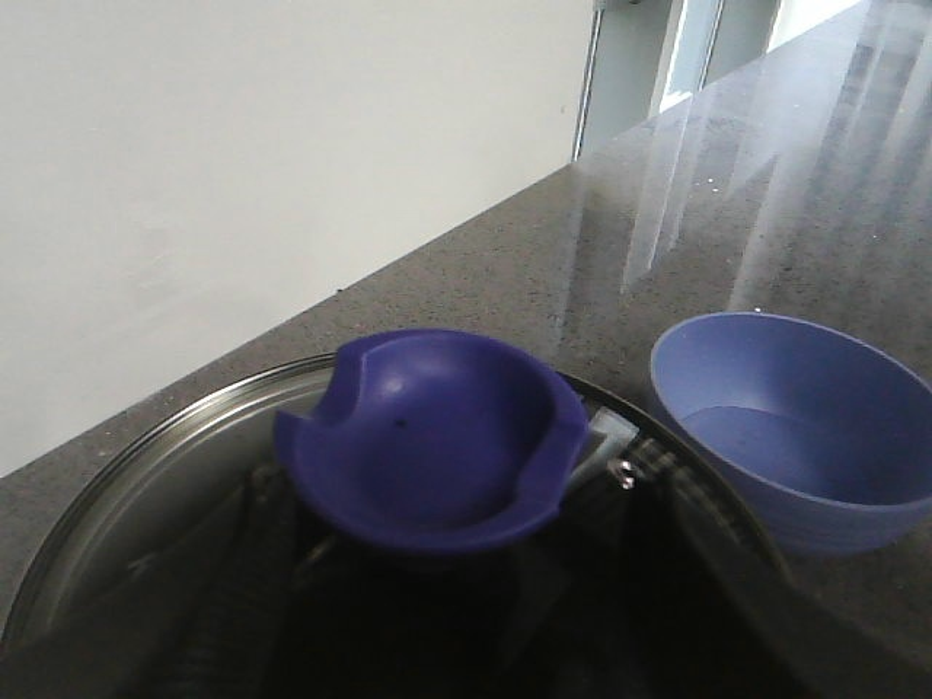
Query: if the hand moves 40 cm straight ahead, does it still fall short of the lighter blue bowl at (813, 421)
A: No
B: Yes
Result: A
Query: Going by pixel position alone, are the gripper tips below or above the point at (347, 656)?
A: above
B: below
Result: A
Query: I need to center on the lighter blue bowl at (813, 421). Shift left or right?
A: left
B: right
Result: B
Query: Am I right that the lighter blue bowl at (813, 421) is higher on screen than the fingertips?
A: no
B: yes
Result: B
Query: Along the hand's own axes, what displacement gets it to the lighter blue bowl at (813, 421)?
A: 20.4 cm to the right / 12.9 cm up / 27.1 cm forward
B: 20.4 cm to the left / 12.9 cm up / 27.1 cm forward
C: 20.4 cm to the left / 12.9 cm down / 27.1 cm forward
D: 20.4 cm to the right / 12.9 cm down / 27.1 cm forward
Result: D
